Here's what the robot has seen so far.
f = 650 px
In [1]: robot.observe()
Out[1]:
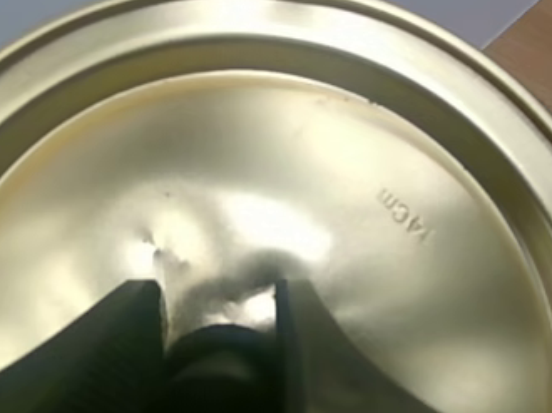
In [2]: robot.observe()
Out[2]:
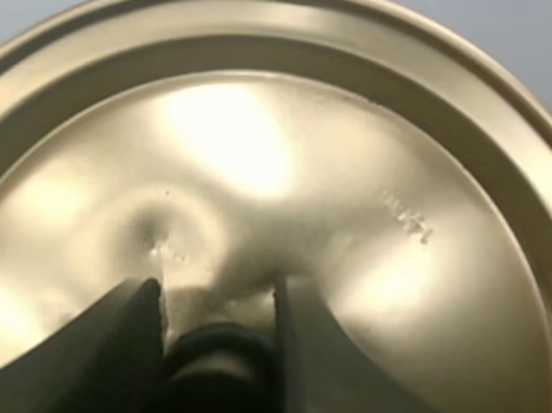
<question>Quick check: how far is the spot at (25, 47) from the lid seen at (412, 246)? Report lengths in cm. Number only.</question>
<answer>9.6</answer>
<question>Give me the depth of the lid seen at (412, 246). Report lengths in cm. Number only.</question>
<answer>14.3</answer>
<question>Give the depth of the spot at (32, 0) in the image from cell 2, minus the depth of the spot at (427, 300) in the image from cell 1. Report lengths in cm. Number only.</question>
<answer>26.5</answer>
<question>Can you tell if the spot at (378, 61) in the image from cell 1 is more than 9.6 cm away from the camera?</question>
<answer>yes</answer>
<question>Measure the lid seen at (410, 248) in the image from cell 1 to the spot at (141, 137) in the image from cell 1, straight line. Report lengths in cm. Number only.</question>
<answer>6.4</answer>
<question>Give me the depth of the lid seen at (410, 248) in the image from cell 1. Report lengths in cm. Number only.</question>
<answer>14.1</answer>
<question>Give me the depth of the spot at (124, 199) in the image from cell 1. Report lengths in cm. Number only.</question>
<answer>14.5</answer>
